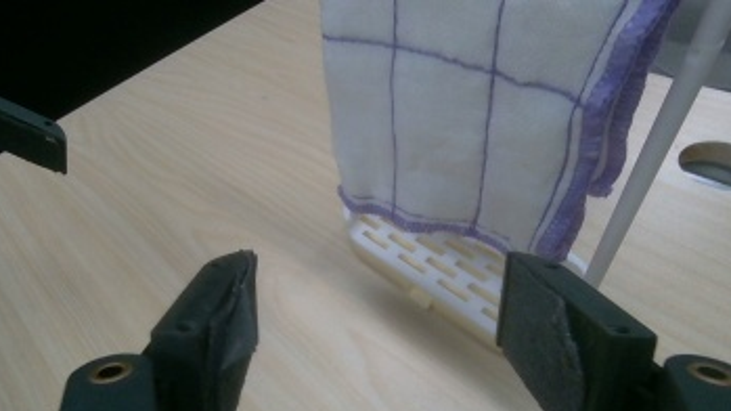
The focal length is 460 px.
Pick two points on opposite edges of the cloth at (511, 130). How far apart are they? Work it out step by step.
True size ≈ 12.5 cm
Endpoints: (334, 130), (627, 130)
Size in the image = 627 − 334 = 293 px
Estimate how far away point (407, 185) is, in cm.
22.0
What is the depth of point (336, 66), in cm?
20.2
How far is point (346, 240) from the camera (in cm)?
32.5
